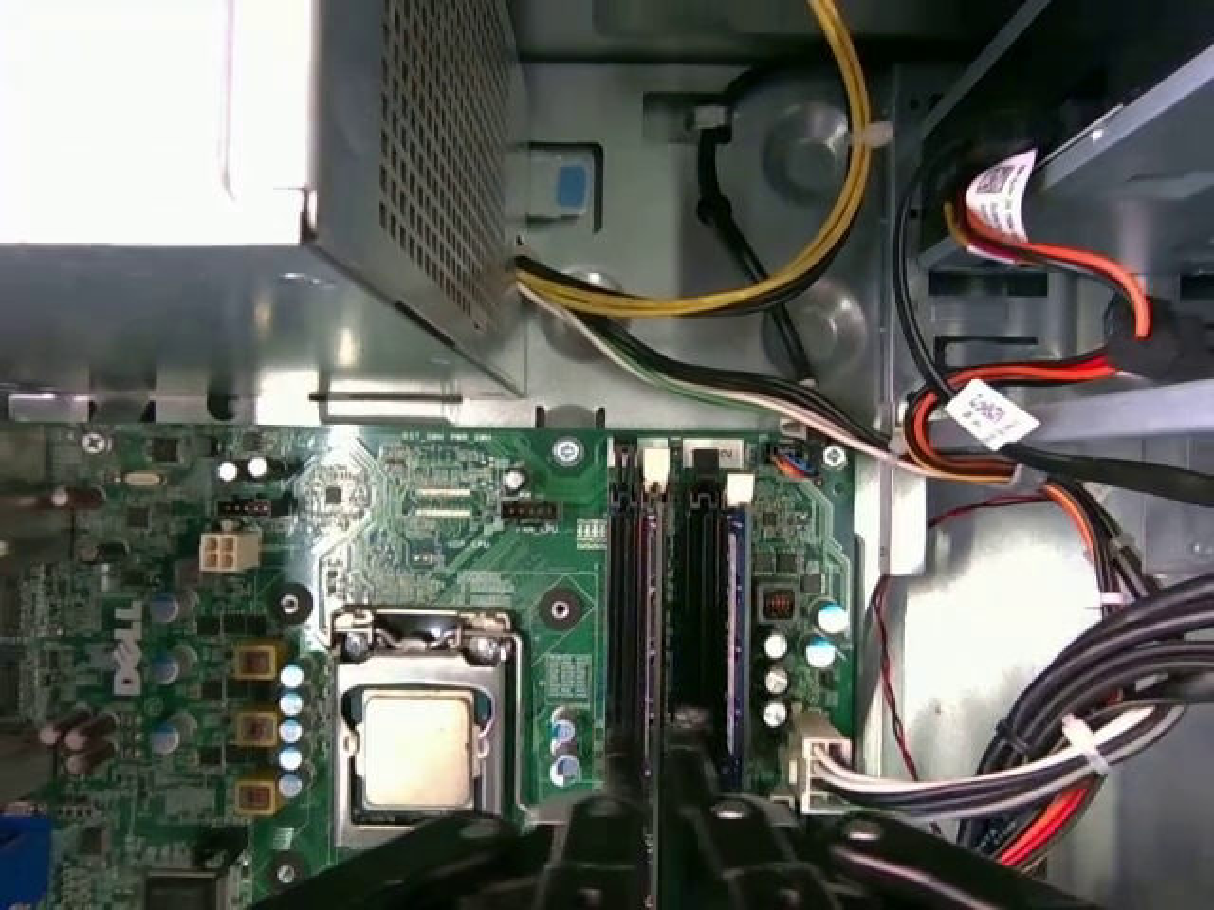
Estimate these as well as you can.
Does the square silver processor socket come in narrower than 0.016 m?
No.

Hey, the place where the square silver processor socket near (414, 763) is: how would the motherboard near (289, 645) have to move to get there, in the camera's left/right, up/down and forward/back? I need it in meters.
Right 0.036 m, down 0.030 m and back 0.006 m.

